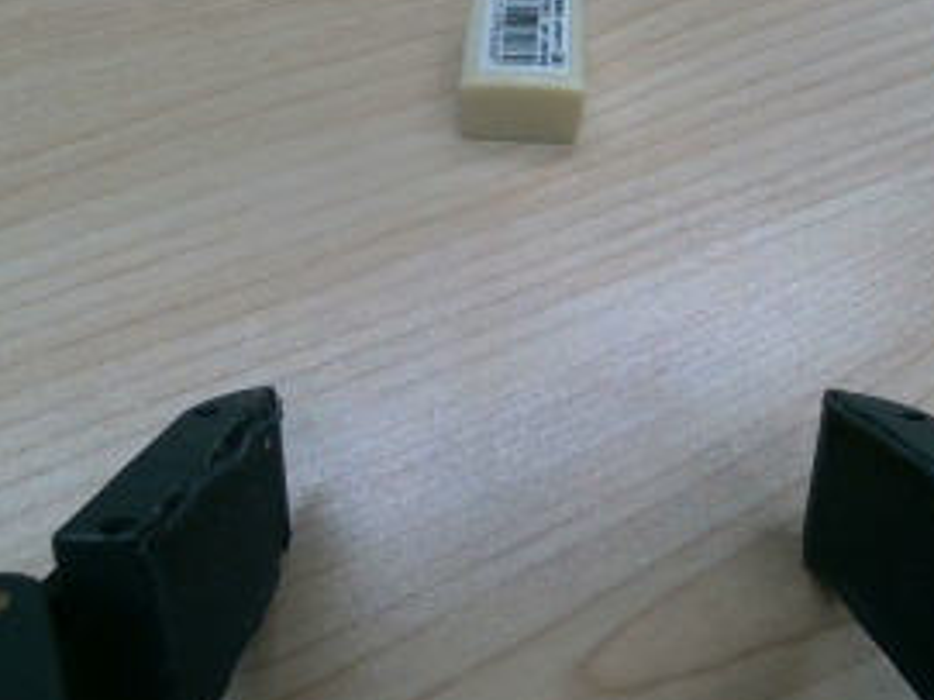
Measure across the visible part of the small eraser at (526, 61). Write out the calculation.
Physical span ~ 2.0 cm
Endpoints: (468, 58), (581, 64)
Apparent span = sqrt((581 - 468)**2 + (64 - 58)**2) = 113 px
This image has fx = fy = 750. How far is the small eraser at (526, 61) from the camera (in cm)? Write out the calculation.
Distance = focal length * physical span / apparent span = 750 * 2.0 / 113 = 13.3 cm
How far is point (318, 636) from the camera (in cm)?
9.8
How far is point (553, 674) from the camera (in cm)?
9.6
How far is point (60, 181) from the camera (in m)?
0.137
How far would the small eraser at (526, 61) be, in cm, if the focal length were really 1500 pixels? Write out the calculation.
Distance = focal length * physical span / apparent span = 1500 * 2.0 / 113 = 26.5 cm
